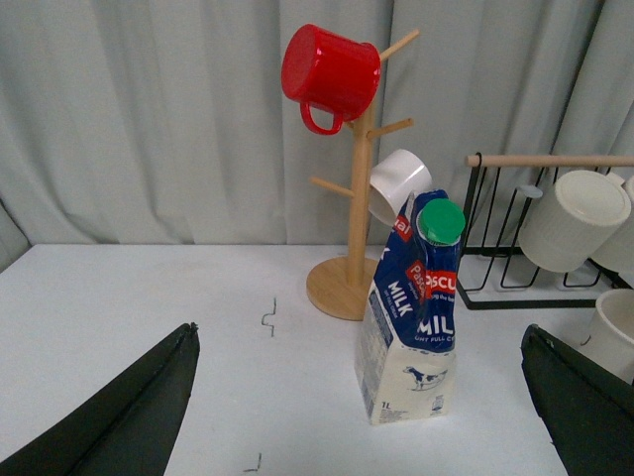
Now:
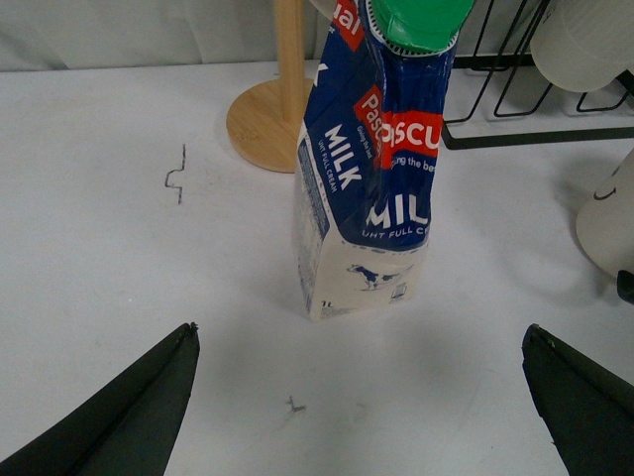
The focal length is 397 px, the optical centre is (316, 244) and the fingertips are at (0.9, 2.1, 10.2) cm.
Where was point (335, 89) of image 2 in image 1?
[394, 262]
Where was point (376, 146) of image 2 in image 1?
[420, 292]
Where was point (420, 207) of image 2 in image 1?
[448, 323]
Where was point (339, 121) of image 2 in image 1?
[397, 279]
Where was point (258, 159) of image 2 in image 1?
[329, 309]
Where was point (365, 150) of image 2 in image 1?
[413, 295]
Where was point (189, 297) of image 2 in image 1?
[279, 401]
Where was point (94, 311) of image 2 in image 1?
[210, 406]
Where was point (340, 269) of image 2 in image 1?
[398, 370]
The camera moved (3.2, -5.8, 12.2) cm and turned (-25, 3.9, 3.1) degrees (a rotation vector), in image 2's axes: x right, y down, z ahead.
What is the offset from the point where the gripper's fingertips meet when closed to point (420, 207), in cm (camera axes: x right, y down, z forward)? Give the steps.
Same point in image 1: (448, 323)
Lens distortion: small
With the camera's turn undone = (448, 323) rotated by (25, -3.9, -3.1) degrees = (419, 140)
Parallax in y = 140 - 207 = -67 px
Pixels from centre = 140 - 244 = -104 px
Depth = (focal length * move down - pixels from centre * move ahead) / parallax = (397 * (-5.8) - (-104) * 12.2) / (-67) = (-2302.6 - (-1268.8)) / (-67) = -1033.8 / (-67) = 15.4 cm
Right of the camera = (x - centre x) * depth / focal length = (420 - 316) * 15.4 / 397 = 4.0 cm
Down from the camera = (y - centre y) * depth / focal length = (207 - 244) * 15.4 / 397 = -1.4 cm
Offset = (right, down, depth) - fingertips = (4.0, -1.4, 15.4) - (0.9, 2.1, 10.2) = (3.1, -3.5, 5.2) cm
Between the fingers? no
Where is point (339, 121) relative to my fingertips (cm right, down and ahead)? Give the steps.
Same point in image 1: (397, 279)
Lens distortion: small
With the camera's turn undone = (397, 279) rotated by (25, -3.9, -3.1) degrees = (370, 96)
Parallax in x = 370 - 339 = 31 px
Pixels from centre = 370 - 316 = 54 px
Depth = (focal length * move right - pixels from centre * move ahead) / parallax = (397 * 3.2 - 54 * 12.2) / 31 = (1270.4 - 658.8) / 31 = 611.6 / 31 = 19.7 cm
Right of the camera = (x - centre x) * depth / focal length = (339 - 316) * 19.7 / 397 = 1.1 cm
Down from the camera = (y - centre y) * depth / focal length = (121 - 244) * 19.7 / 397 = -6.1 cm
Offset = (right, down, depth) - fingertips = (1.1, -6.1, 19.7) - (0.9, 2.1, 10.2) = (0.2, -8.2, 9.5) cm
Between the fingers? no
